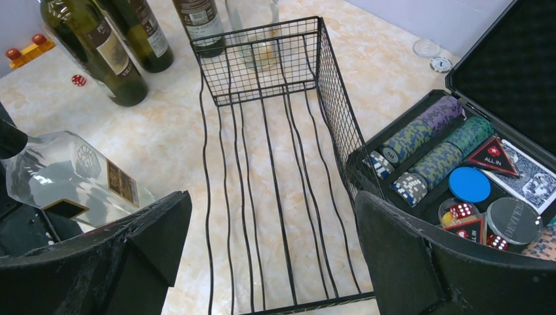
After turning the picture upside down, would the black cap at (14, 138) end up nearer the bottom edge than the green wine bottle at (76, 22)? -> no
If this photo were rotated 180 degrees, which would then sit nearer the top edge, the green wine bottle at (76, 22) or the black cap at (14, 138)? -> the black cap
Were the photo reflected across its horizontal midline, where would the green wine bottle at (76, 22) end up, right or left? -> left
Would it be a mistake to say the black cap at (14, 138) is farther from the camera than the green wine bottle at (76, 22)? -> yes
